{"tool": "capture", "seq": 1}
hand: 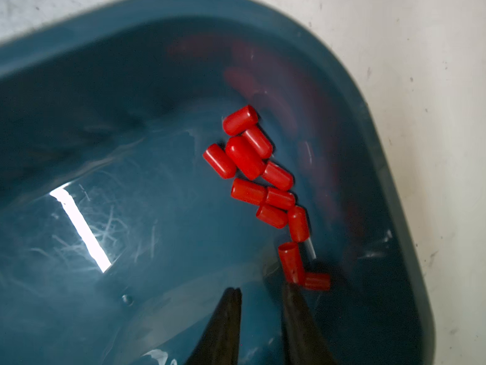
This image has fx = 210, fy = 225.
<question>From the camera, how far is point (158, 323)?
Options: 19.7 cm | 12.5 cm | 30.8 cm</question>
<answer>12.5 cm</answer>
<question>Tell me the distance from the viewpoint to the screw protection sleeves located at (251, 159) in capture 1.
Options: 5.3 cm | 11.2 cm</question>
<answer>11.2 cm</answer>
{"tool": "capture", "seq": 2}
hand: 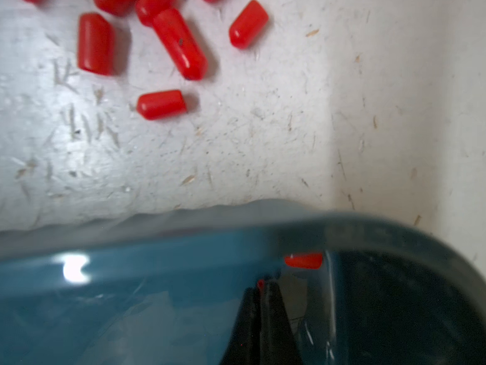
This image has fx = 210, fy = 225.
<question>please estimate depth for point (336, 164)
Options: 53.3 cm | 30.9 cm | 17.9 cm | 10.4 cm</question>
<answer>10.4 cm</answer>
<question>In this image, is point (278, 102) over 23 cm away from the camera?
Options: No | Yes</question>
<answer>No</answer>
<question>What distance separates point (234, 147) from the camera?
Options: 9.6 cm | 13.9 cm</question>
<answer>9.6 cm</answer>
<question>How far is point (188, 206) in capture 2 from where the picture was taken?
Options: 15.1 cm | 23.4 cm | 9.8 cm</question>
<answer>9.8 cm</answer>
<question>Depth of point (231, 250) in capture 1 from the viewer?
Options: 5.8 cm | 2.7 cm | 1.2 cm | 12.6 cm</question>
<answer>12.6 cm</answer>
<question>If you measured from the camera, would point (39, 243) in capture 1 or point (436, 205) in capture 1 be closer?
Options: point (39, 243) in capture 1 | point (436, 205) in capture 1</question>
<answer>point (39, 243) in capture 1</answer>
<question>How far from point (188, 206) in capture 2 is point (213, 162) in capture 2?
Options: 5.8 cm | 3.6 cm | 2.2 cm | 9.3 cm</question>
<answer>2.2 cm</answer>
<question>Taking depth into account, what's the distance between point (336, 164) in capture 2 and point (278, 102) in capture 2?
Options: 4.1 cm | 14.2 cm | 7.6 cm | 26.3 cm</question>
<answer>4.1 cm</answer>
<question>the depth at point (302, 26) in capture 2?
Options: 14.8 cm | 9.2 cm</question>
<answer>9.2 cm</answer>
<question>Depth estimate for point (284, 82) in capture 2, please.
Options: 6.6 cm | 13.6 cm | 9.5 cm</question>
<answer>9.5 cm</answer>
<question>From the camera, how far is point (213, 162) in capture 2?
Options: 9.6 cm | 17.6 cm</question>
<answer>9.6 cm</answer>
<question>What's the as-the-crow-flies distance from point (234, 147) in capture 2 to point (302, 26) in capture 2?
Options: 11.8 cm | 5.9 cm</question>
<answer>5.9 cm</answer>
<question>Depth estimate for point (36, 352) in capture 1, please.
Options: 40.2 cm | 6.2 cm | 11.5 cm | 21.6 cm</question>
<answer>11.5 cm</answer>
